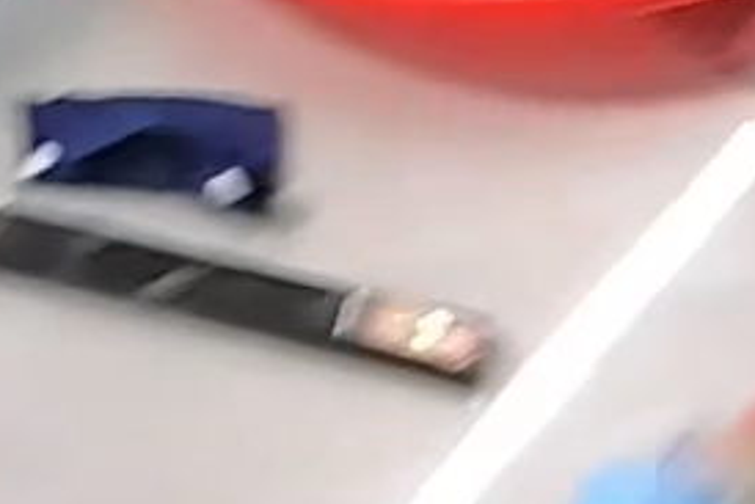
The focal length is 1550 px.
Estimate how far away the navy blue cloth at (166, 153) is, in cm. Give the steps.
Endpoints: (24, 121), (282, 156)
Physical size: about 6.2 cm
Apparent size = sqrt((282 - 24)^2 + (156 - 121)^2) = 260 px
Distance = focal length * physical size / apparent size = 1550 * 6.2 / 260 = 37.0 cm
